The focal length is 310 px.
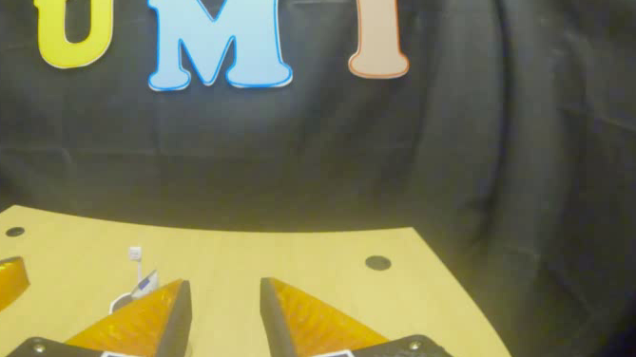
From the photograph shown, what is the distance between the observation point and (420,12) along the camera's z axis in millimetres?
620

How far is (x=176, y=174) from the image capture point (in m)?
0.698

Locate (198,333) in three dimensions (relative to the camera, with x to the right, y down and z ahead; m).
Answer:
(-0.144, 0.249, 0.348)

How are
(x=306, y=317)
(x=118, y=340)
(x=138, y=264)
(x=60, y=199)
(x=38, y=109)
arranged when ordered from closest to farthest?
(x=118, y=340) → (x=306, y=317) → (x=138, y=264) → (x=38, y=109) → (x=60, y=199)

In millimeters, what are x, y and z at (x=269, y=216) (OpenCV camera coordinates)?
(-118, 107, 754)

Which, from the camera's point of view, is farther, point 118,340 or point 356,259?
point 356,259

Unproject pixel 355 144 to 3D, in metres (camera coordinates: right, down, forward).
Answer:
(0.089, -0.087, 0.711)

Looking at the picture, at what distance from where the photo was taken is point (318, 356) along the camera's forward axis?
8.3 centimetres

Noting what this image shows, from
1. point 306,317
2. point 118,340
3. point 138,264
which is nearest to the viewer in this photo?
point 118,340

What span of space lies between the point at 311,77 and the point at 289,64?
0.059 metres

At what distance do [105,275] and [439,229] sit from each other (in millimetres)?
800

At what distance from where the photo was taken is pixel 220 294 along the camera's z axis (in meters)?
0.446

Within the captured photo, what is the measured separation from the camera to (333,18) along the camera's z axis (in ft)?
1.996

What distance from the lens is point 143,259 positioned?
0.497 metres

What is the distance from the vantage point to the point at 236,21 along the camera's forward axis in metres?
0.586

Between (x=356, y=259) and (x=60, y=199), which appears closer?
(x=356, y=259)

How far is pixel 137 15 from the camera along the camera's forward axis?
21.66 inches

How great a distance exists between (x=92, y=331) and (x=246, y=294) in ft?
1.340

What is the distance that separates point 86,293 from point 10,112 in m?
0.695

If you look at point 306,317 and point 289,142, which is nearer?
point 306,317

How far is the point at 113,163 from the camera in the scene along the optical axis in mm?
664

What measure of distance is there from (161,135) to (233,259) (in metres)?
0.387

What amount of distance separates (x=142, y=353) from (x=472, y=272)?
892 mm
